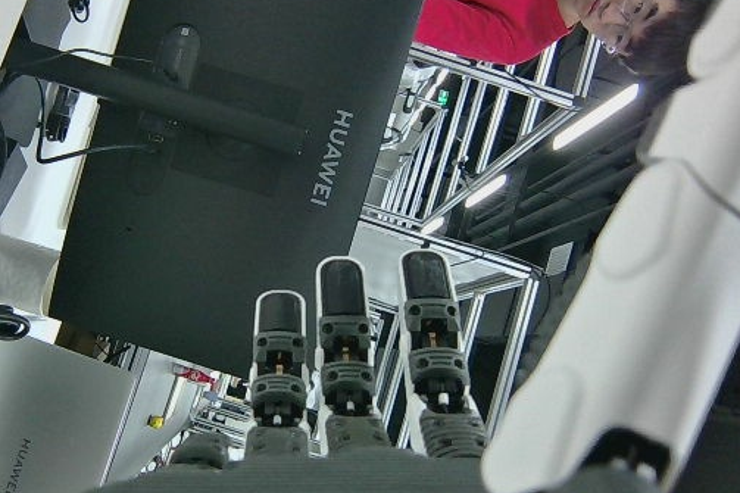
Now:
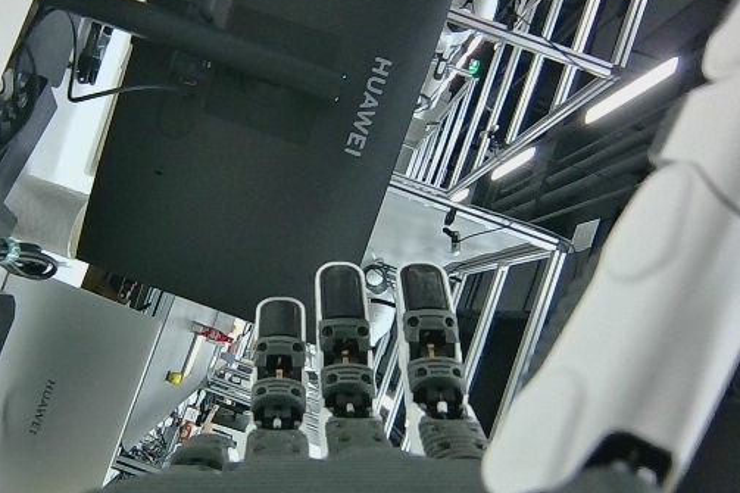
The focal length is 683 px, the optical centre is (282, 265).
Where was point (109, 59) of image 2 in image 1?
[77, 118]
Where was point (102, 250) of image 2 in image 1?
[75, 307]
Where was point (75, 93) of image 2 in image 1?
[44, 154]
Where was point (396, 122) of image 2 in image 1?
[361, 169]
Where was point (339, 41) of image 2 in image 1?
[301, 96]
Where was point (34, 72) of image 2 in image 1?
[2, 136]
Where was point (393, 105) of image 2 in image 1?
[357, 153]
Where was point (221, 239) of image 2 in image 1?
[193, 291]
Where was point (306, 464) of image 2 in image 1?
on the gripper
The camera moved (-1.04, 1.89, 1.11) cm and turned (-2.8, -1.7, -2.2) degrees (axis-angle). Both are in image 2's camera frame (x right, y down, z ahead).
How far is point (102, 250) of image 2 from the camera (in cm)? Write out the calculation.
Same point in image 1: (75, 307)
Lens distortion: small
With the camera's turn undone = (75, 307) rotated by (2.8, 1.7, 2.2) degrees = (96, 266)
Parallax in y = 266 − 250 = 16 px
Pixels from centre = 266 − 265 = 1 px
Depth = (focal length × move down − pixels from centre × move ahead) / parallax = (683 × 1.89 − 1 × 1.11) / 16 = (1290.87 − 1.11) / 16 = 1289.76 / 16 = 80.6 cm
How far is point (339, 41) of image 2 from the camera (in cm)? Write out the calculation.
Same point in image 1: (301, 96)
Lens distortion: small
With the camera's turn undone = (301, 96) rotated by (2.8, 1.7, 2.2) degrees = (329, 61)
Parallax in y = 61 − 41 = 20 px
Pixels from centre = 61 − 265 = -204 px
Depth = (focal length × move down − pixels from centre × move ahead) / parallax = (683 × 1.89 − (-204) × 1.11) / 20 = (1290.87 − (-226.44)) / 20 = 1517.31 / 20 = 75.9 cm
